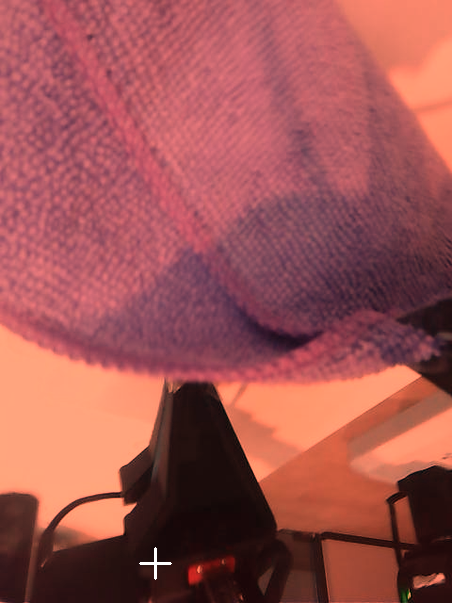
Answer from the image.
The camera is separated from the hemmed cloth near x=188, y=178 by 4.2 inches.
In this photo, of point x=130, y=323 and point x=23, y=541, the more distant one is point x=23, y=541.
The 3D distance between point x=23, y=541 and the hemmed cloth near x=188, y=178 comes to 7.0 inches.
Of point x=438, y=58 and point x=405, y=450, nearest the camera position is point x=438, y=58.
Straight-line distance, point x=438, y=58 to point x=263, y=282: 4.2 inches.
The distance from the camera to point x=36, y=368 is 11.6 inches.
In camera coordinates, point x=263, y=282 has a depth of 4.6 inches.
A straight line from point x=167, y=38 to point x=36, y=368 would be 9.9 inches long.
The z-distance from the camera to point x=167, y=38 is 3.9 inches.
